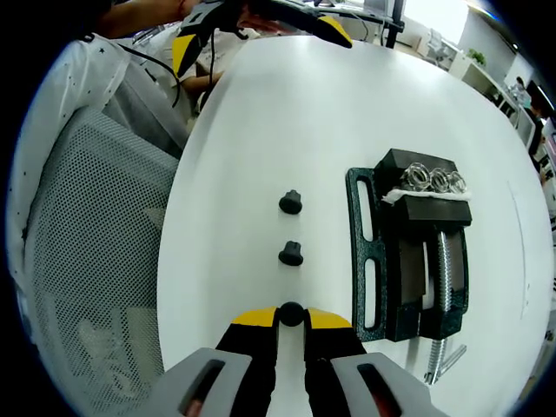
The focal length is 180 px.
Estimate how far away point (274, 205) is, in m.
0.160
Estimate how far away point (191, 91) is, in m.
0.540
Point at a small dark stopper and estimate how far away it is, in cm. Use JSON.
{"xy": [290, 203], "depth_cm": 14.7}
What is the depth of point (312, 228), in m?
0.151
